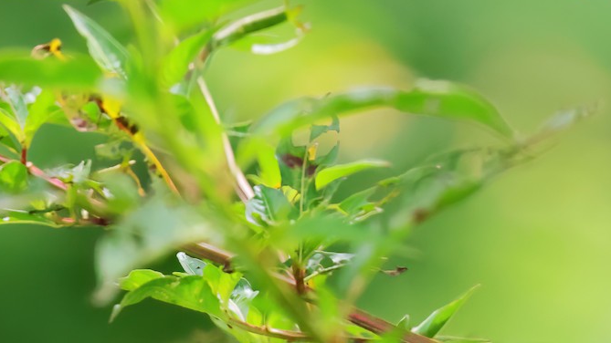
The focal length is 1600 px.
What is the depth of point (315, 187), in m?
0.380
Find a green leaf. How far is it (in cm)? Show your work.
Position in the image: (390, 100)
Edge pixels: (254, 124), (491, 105)
Size in pixels = √((491 - 254)² + (124 - 105)²) = 238 px
Real size ≈ 4.6 cm
Depth = focal length × real size / size in pixels = 1600 × 4.6 / 238 = 30.9 cm
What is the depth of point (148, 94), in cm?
30.8
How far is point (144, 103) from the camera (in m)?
0.308
